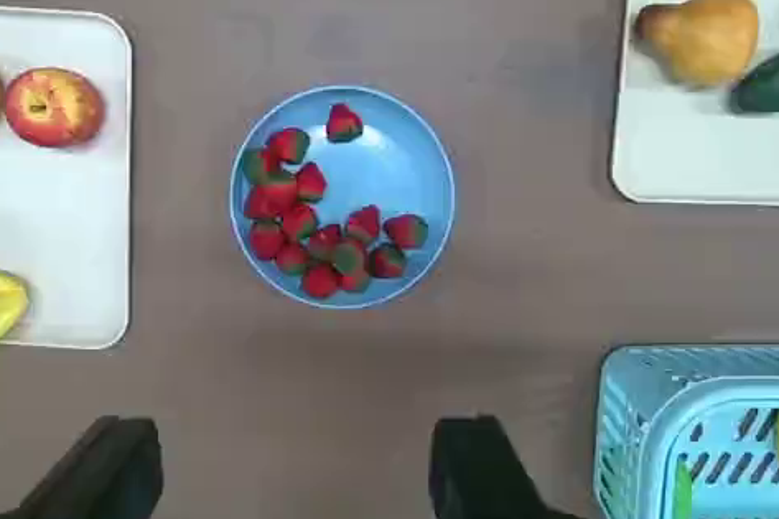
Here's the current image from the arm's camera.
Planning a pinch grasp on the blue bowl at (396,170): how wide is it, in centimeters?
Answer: From the image, the width of the blue bowl at (396,170) is estimated at 19.8 cm.
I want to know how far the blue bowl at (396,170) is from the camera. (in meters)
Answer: In this image, the depth of the blue bowl at (396,170) is roughly 0.578 m.
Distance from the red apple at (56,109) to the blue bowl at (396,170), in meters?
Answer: The straight-line distance between the blue bowl at (396,170) and the red apple at (56,109) is 0.292 m.
